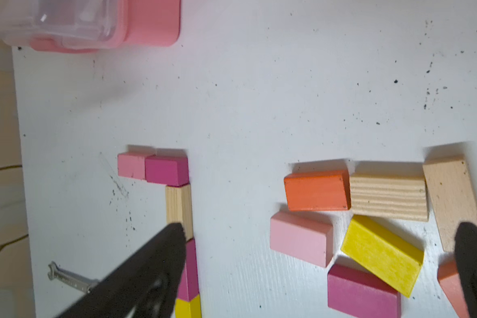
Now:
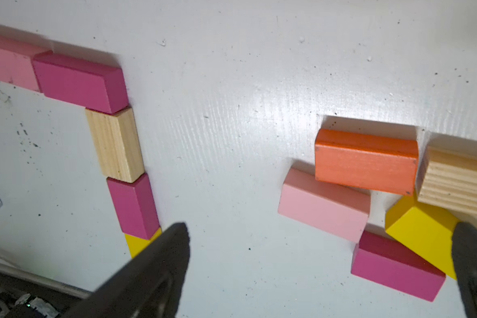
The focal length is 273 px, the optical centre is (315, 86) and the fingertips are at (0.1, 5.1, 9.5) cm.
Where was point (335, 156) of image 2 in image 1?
[297, 187]
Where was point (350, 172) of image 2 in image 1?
[307, 198]
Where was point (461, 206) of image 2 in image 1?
[379, 210]
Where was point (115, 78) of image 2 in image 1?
[183, 163]
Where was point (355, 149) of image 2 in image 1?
[307, 179]
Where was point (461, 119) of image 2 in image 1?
[368, 147]
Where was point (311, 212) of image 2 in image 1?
[289, 241]
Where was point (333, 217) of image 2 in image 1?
[304, 244]
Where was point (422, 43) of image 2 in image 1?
[332, 104]
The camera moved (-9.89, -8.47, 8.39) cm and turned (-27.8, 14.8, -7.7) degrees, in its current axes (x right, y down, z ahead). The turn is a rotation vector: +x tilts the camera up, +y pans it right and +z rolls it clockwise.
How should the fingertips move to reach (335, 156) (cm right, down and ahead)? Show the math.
Match in image 1: (297, 187)
Lens distortion: small
Corrected for the turn = (297, 187) rotated by (27.8, -14.8, 7.7) degrees = (220, 43)
Shift in x = 220 − 335 = -115 px
Pixels from centre = 220 − 315 = -95 px
Depth = (focal length × move right − pixels from centre × move ahead) ÷ shift = (273 × (-9.89) − (-95) × 8.39) ÷ (-115) = (-2699.97 − (-797.05)) ÷ (-115) = -1902.92 ÷ (-115) = 16.5 cm
Right of the camera ≈ 1.2 cm
Down from the camera ≈ 3.9 cm
Offset = (right, down, depth) − fingertips = (1.2, 3.9, 16.5) − (0.1, 5.1, 9.5) = (1.1, -1.2, 7.0) cm
Between the fingers? no
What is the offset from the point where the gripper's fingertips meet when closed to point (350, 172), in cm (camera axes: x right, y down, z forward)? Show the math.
Match in image 1: (307, 198)
Lens distortion: small
Corrected for the turn = (307, 198) rotated by (27.8, -14.8, 7.7) degrees = (230, 54)
Shift in x = 230 − 350 = -120 px
Pixels from centre = 230 − 315 = -85 px
Depth = (focal length × move right − pixels from centre × move ahead) ÷ shift = (273 × (-9.89) − (-85) × 8.39) ÷ (-120) = (-2699.97 − (-713.15)) ÷ (-120) = -1986.82 ÷ (-120) = 16.6 cm
Right of the camera ≈ 2.1 cm
Down from the camera ≈ 4.9 cm
Offset = (right, down, depth) − fingertips = (2.1, 4.9, 16.6) − (0.1, 5.1, 9.5) = (2.0, -0.2, 7.1) cm
Between the fingers? no
